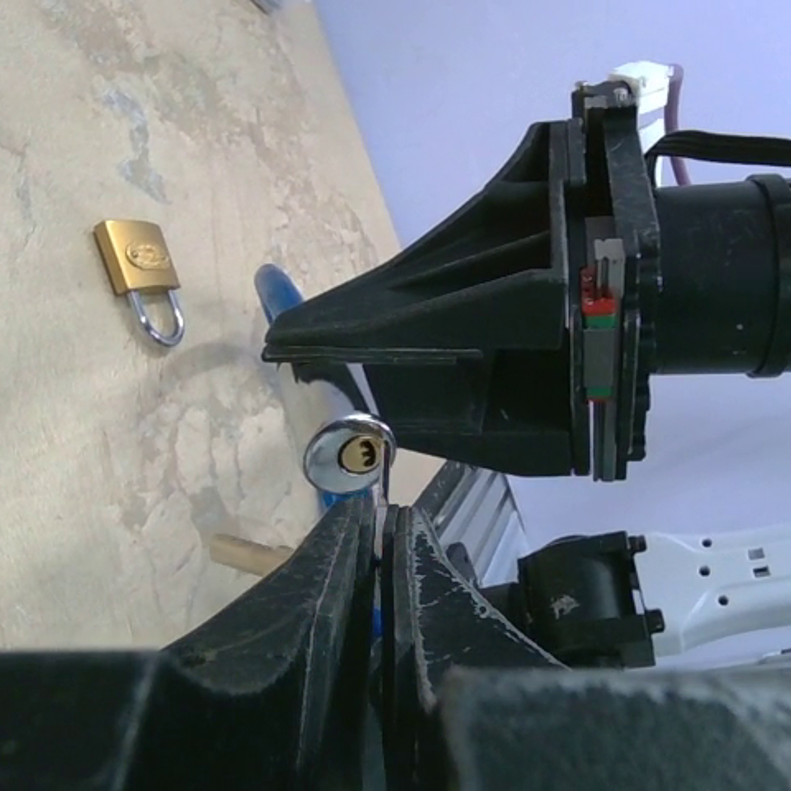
depth reading for the small brass padlock @ 132,246: 31.1 cm
est. length of the small brass padlock @ 132,246: 5.8 cm
